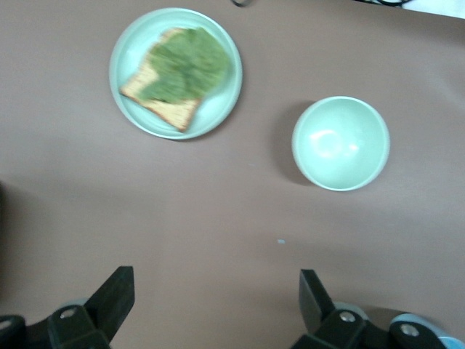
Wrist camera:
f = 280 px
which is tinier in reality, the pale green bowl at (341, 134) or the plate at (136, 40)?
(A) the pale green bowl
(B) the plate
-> (A) the pale green bowl
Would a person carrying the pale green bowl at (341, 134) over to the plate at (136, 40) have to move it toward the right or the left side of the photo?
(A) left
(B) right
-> (A) left
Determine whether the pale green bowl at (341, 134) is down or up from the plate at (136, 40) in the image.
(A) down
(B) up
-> (A) down
